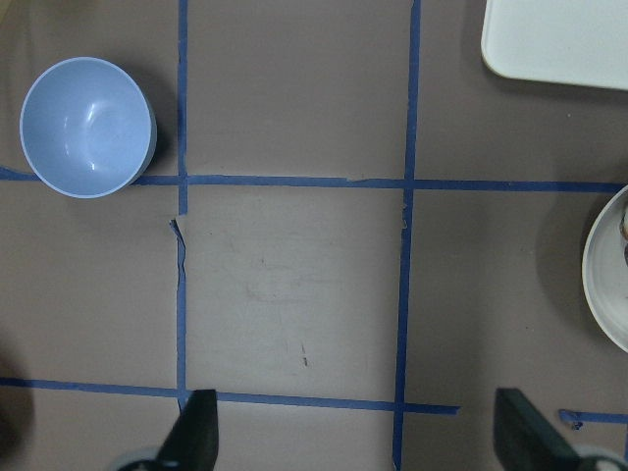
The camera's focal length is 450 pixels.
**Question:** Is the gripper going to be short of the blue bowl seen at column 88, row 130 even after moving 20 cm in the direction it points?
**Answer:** yes

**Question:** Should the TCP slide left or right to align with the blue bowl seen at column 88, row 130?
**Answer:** left

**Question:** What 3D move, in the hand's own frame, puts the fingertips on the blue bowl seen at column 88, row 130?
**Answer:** left: 25.6 cm, then up: 13.4 cm, then forward: 33.7 cm

